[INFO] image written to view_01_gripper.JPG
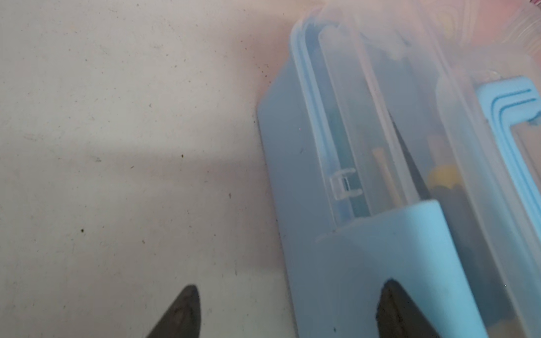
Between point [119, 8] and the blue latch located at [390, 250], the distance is 20.9 centimeters.
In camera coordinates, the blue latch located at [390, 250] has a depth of 10.6 centimeters.
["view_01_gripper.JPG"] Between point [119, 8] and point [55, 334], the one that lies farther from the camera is point [119, 8].
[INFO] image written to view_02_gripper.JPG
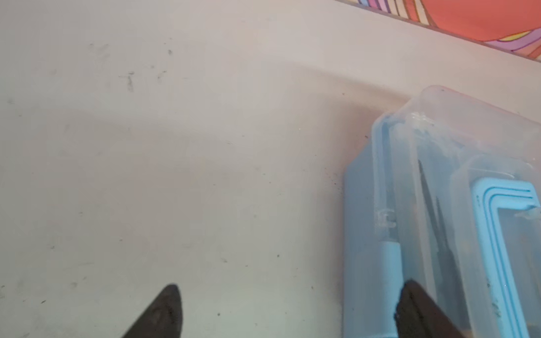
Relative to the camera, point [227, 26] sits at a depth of 37.1 centimeters.
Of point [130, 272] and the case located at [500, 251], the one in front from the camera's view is the case located at [500, 251].
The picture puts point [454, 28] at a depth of 54.2 centimeters.
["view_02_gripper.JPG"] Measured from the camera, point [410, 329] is 9.0 centimeters away.
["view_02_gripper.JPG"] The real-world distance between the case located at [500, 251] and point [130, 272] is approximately 23.1 centimeters.
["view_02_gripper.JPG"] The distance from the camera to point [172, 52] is 33.3 centimeters.
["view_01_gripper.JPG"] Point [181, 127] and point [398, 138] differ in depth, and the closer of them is point [398, 138].
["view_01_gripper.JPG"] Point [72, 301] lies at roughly 15.6 centimeters from the camera.
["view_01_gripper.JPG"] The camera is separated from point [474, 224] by 10.9 centimeters.
